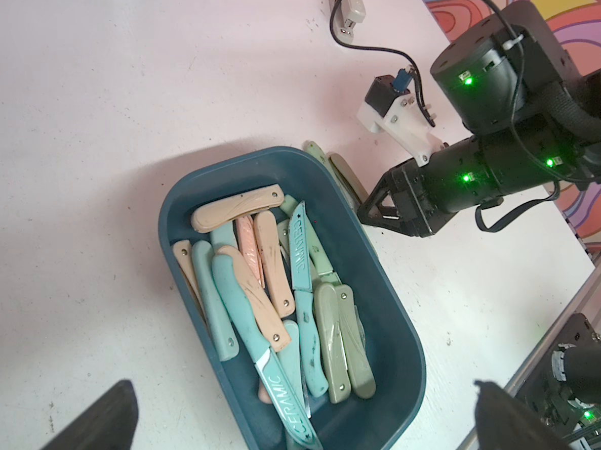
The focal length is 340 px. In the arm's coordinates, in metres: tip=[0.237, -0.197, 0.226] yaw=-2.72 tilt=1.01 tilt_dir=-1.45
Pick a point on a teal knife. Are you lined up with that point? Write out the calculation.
Teal knife: pixel (297, 222)
Going straight down, the gripper lands at: (187, 397)
Offset right in the image ≈ 0.083 m
Offset up in the image ≈ 0.145 m
Image right, in the arm's axes = (cos(yaw), sin(yaw)) = (cos(-2.72), sin(-2.72)) = (-0.912, -0.409)
Image up, in the arm's axes = (-sin(yaw), cos(yaw)) = (0.409, -0.912)
Move = offset right · image right + offset up · image up = 0.083 · (-0.912, -0.409) + 0.145 · (0.409, -0.912) = (-0.016, -0.166) m
Goal = tip + move = (0.237, -0.197) + (-0.016, -0.166) = (0.221, -0.363) m
Length of the move = √((-0.016)² + (-0.166)²) = 0.167 m
Lined up (within 0.02 m)? 0.167 ≥ 0.02, so no
